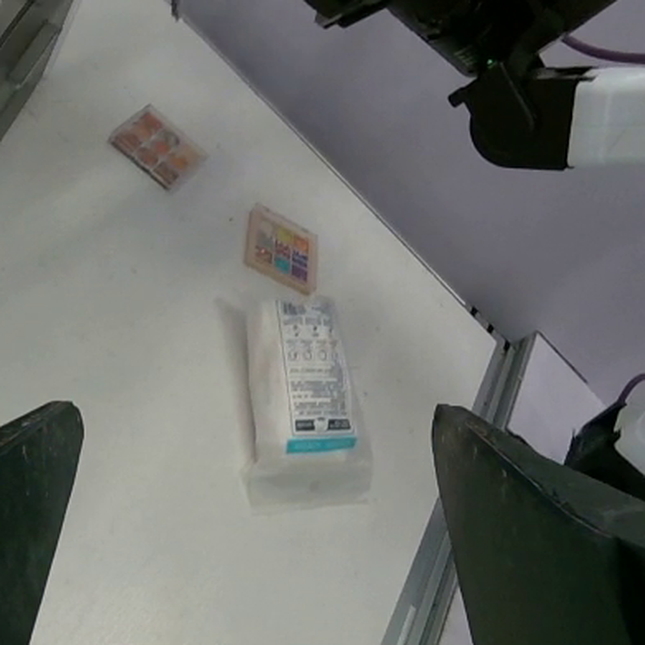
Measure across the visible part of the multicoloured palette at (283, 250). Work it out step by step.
Physical size ≈ 7.4 cm
Opposite edges: (248, 233), (316, 267)
Size in pixels = √((316 - 248)² + (267 - 233)²) = 76 px
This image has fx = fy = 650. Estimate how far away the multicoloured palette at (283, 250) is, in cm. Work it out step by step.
Distance from the camera = focal length × physical size / size in pixels = 650 × 7.4 / 76 = 63.3 cm
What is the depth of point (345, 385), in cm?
49.4
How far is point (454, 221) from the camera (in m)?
0.773
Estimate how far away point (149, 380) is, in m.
0.453
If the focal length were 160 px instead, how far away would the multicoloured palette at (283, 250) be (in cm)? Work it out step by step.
Distance from the camera = focal length × physical size / size in pixels = 160 × 7.4 / 76 = 15.6 cm
